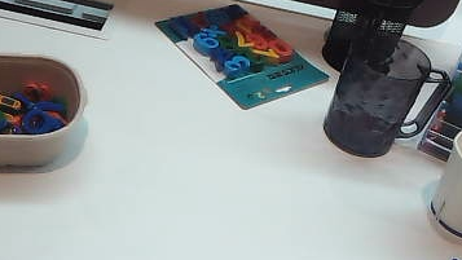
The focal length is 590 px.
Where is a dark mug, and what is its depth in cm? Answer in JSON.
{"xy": [372, 102], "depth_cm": 54.6}
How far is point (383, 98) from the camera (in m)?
0.54
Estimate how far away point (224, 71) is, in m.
0.65
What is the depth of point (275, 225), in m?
0.50
